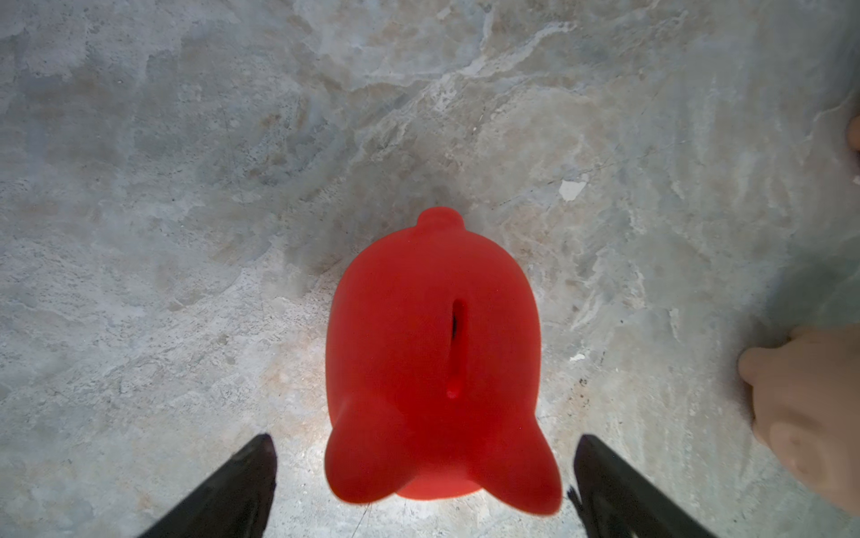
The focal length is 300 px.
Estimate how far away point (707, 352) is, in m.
0.229
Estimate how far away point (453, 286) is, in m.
0.113
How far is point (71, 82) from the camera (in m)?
0.188
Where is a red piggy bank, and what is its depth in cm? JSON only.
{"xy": [434, 342], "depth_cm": 10.8}
